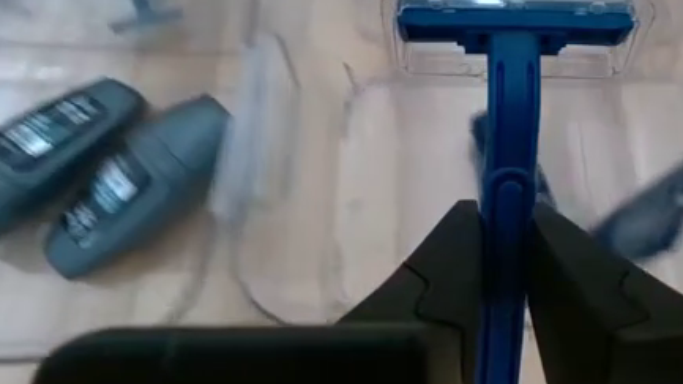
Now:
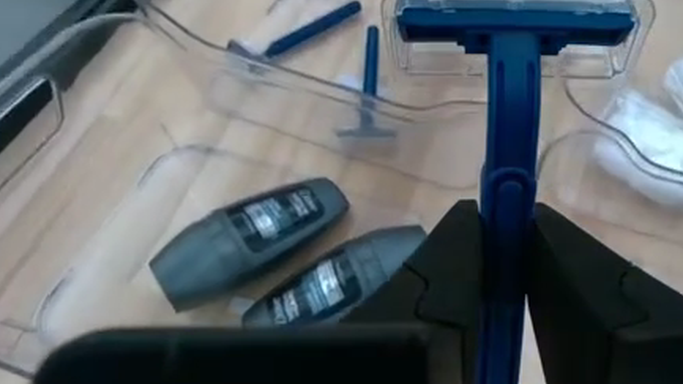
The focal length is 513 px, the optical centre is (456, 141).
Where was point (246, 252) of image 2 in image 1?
[15, 176]
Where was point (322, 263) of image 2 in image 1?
[103, 161]
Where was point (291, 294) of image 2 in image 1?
[82, 204]
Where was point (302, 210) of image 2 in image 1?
[78, 117]
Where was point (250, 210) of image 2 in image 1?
[10, 134]
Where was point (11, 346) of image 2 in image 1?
out of view
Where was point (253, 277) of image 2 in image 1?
[43, 200]
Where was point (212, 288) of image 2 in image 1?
out of view
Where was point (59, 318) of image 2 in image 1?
out of view
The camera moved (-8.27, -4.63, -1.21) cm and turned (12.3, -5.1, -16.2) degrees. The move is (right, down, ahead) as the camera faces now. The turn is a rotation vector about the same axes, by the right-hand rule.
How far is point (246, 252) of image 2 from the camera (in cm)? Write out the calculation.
In image 1: (15, 176)
Lens distortion: small
Without the rotation = (15, 176) rotated by (-12.3, 5.1, 16.2) degrees = (76, 168)
Disparity in x = 76 - 246 = -170 px
Pixels from centre = 76 - 456 = -380 px
Depth = (focal length * move right - pixels from centre * move ahead) / disparity = (513 * (-8.27) - (-380) * (-1.21)) / (-170) = (-4242.51 - 459.8) / (-170) = -4702.31 / (-170) = 27.7 cm
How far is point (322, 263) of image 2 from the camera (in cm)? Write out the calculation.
In image 1: (103, 161)
Lens distortion: small
Without the rotation = (103, 161) rotated by (-12.3, 5.1, 16.2) degrees = (156, 178)
Disparity in x = 156 - 322 = -166 px
Pixels from centre = 156 - 456 = -300 px
Depth = (focal length * move right - pixels from centre * move ahead) / disparity = (513 * (-8.27) - (-300) * (-1.21)) / (-166) = (-4242.51 - 363) / (-166) = -4605.51 / (-166) = 27.7 cm
